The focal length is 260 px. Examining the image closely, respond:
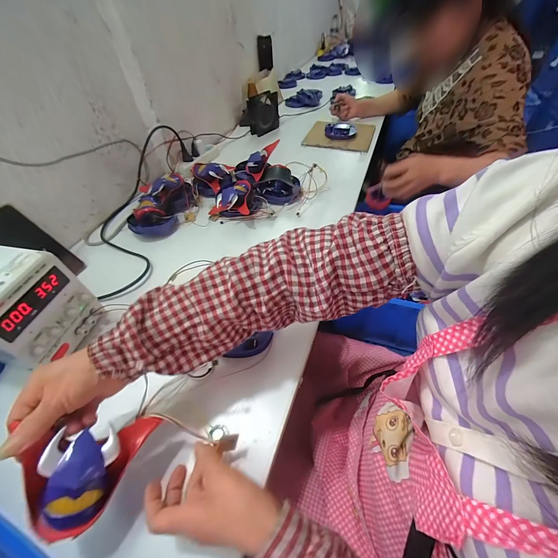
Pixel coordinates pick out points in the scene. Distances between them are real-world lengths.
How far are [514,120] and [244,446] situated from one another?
861 mm

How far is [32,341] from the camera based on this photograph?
1.184ft

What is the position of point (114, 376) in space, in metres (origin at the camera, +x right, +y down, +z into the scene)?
(-0.166, 0.099, 0.265)

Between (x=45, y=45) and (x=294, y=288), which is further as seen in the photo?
(x=45, y=45)

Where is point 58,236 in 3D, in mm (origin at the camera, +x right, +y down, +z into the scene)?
(-491, -94, 584)

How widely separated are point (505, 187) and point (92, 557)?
52.4 cm

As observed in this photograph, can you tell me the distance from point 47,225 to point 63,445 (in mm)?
488

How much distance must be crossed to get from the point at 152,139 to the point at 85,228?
12.04 inches

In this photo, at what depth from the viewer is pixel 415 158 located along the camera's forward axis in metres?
0.57

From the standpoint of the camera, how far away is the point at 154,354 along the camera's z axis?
0.922 feet

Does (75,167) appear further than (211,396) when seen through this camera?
Yes

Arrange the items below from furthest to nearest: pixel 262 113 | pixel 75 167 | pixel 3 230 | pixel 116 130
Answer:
pixel 262 113 > pixel 116 130 > pixel 75 167 > pixel 3 230

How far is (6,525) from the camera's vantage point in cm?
29.2

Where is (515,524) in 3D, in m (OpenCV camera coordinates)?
(0.142, 0.148, 0.157)

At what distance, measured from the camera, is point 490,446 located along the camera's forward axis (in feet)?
0.66

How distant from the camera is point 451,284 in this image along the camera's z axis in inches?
9.20

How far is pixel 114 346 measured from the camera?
0.862ft

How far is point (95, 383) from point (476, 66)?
39.70 inches

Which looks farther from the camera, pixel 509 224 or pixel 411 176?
pixel 411 176

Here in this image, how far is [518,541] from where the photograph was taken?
0.16 meters

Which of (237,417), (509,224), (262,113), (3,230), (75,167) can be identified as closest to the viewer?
(509,224)

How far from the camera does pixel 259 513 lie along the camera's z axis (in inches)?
9.27

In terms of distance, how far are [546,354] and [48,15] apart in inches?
31.72
